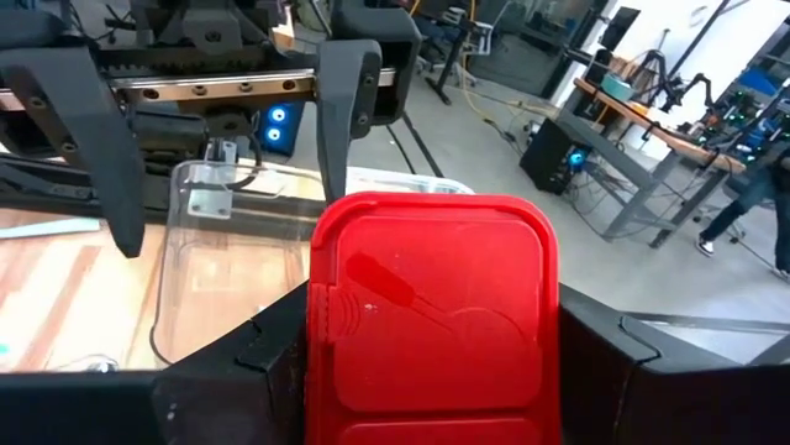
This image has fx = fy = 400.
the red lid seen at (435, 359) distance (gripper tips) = 1.4 in
